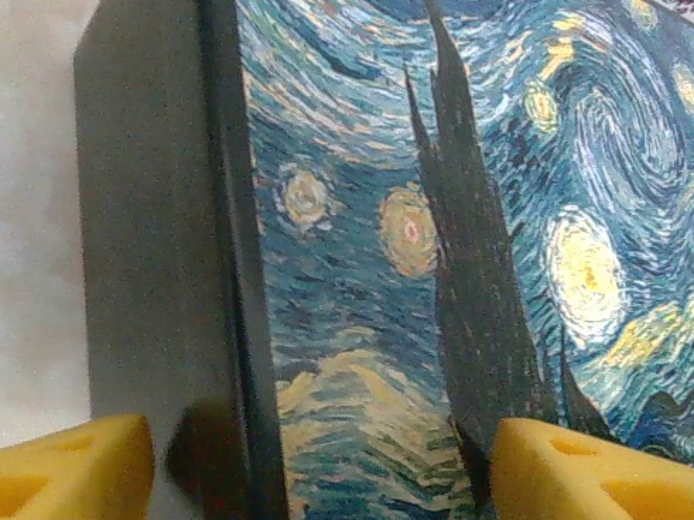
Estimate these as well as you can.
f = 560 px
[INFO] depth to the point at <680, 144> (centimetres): 17.2
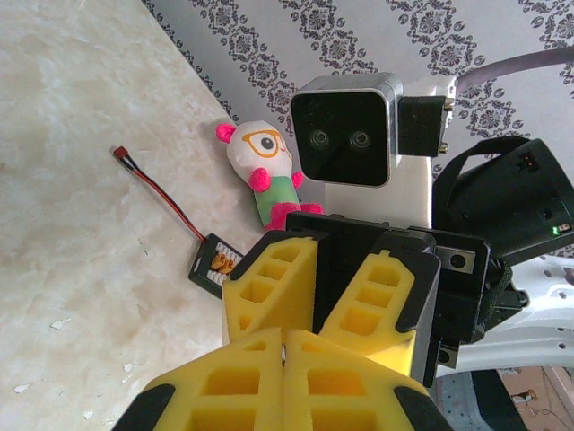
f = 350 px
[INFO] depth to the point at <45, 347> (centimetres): 28.6
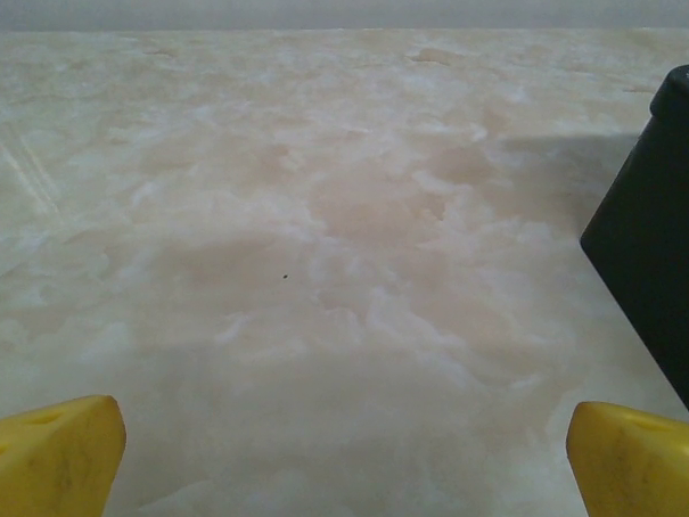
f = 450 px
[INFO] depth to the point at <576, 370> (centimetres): 17.4
